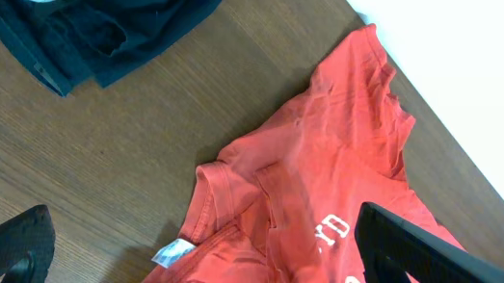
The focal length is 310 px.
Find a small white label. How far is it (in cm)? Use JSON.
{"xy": [171, 253], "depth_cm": 31.7}
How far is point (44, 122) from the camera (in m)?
0.28
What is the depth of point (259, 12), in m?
0.37
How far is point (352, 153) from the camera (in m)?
0.42
